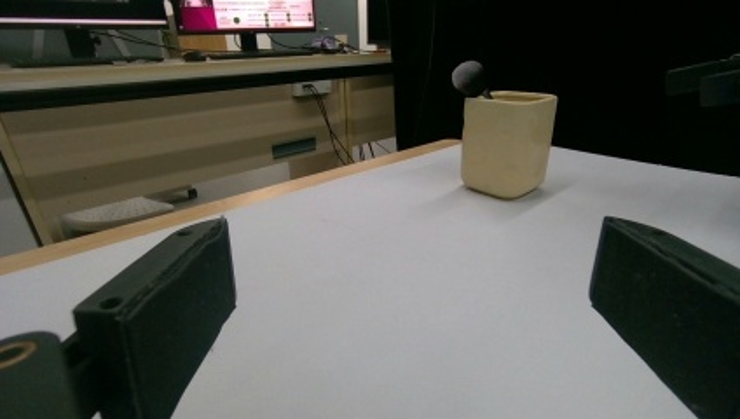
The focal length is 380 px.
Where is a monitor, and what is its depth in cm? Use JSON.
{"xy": [222, 21], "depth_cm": 162.0}
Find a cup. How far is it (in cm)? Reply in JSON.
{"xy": [510, 119], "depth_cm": 39.3}
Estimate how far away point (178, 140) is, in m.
1.341
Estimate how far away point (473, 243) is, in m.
0.344
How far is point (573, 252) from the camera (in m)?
0.323
